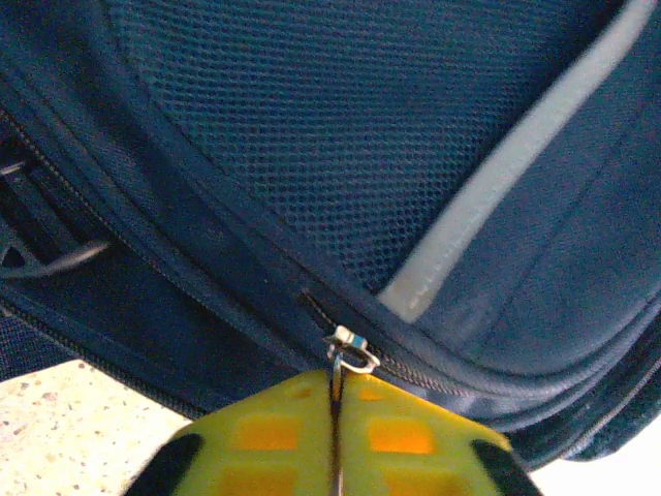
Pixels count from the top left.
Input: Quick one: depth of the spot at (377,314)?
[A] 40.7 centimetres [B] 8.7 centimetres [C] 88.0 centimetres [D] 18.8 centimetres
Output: [B]
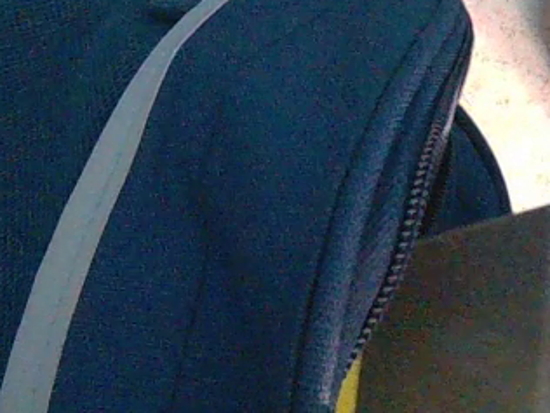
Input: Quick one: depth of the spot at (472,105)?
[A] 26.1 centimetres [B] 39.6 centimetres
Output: [B]
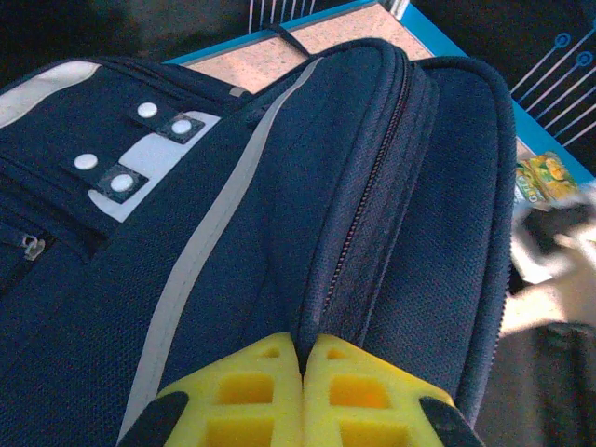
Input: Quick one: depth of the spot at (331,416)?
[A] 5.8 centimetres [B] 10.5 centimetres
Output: [A]
